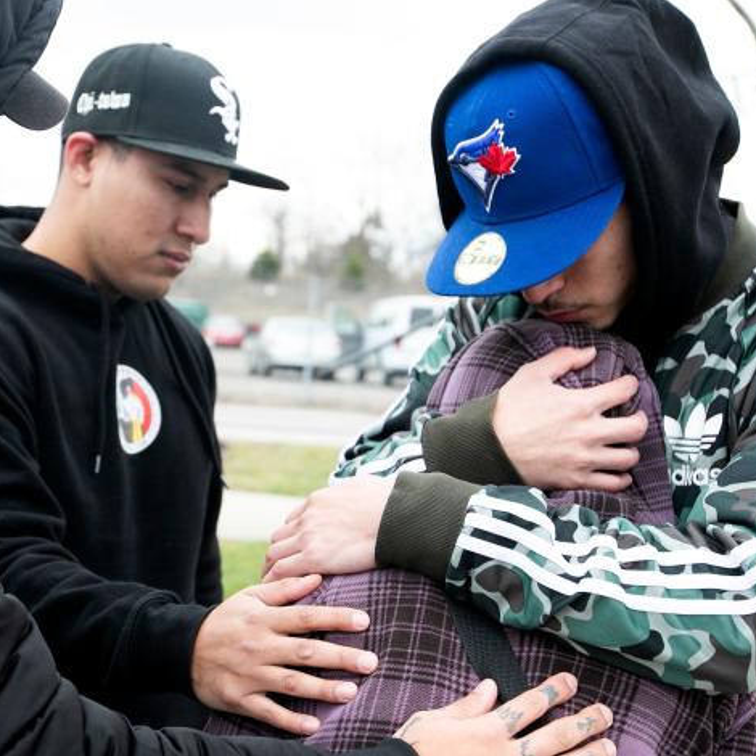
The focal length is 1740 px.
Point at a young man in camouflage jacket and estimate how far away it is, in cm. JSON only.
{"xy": [705, 341], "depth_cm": 155.1}
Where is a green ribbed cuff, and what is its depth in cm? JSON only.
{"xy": [423, 521], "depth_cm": 144.7}
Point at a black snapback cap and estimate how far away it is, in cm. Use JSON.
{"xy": [163, 106], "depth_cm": 214.0}
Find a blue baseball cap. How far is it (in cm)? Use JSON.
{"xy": [523, 182], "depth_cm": 151.9}
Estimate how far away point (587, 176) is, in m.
1.502
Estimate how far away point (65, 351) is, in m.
2.050
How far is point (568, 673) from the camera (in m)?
1.406
